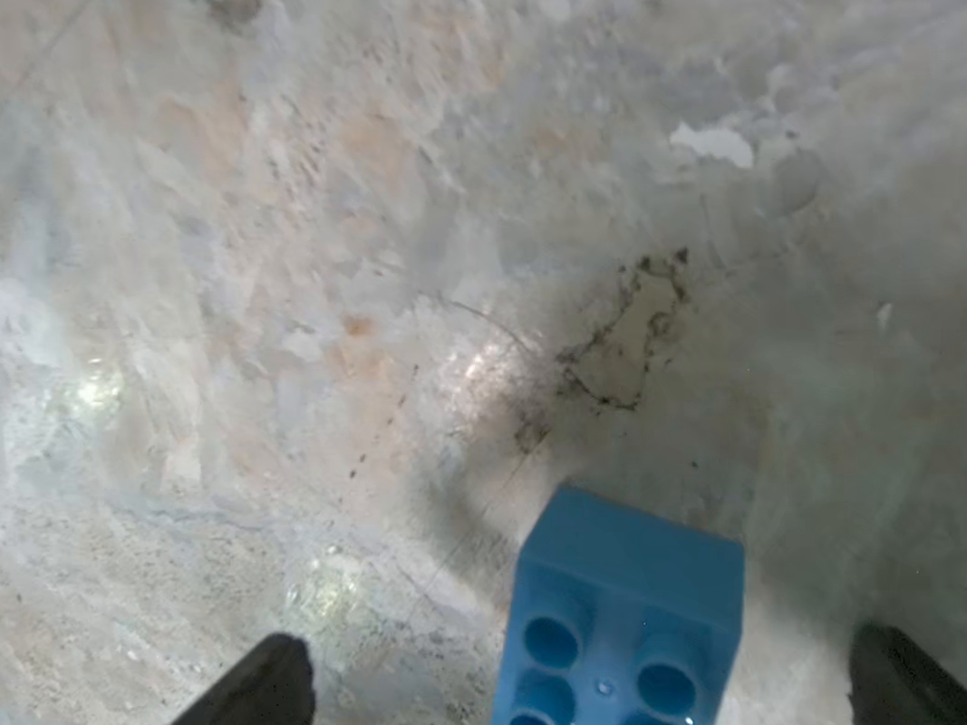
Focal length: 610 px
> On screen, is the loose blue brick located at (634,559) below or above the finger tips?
above
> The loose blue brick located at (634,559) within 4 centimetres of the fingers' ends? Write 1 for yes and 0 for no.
1
